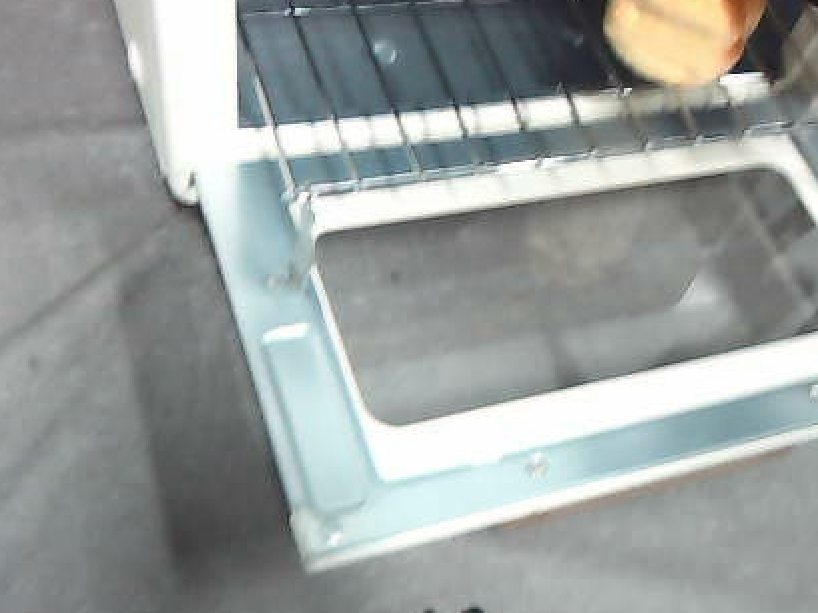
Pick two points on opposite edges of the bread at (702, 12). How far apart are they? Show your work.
Actual size: about 5.9 cm
Endpoints: (608, 12), (762, 12)
Apparent size = 762 - 608 = 154 px
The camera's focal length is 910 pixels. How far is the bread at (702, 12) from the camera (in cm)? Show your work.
Depth = focal length * actual size / apparent size = 910 * 5.9 / 154 = 34.9 cm
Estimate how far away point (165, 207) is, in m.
0.382
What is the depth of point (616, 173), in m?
0.400
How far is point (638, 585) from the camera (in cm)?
34.6
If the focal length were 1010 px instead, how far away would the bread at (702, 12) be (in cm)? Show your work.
Depth = focal length * actual size / apparent size = 1010 * 5.9 / 154 = 38.7 cm
